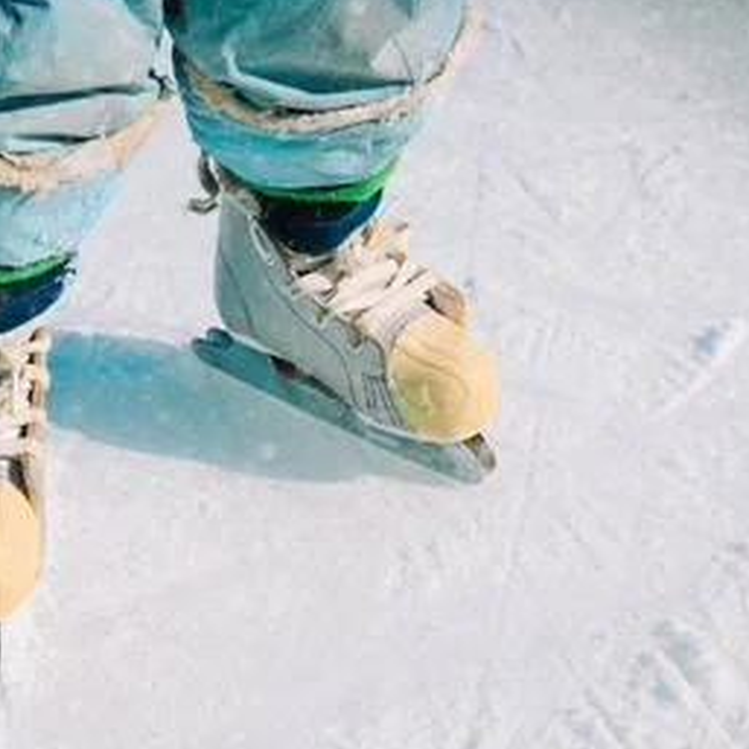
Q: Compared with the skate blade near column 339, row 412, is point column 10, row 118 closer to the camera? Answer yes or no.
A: Yes.
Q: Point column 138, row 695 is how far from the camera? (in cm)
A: 62.8cm.
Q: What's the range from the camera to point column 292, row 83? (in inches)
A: 21.7in.
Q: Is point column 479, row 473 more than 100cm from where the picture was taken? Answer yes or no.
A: No.
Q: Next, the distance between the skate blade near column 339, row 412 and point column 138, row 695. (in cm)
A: 21.9cm.
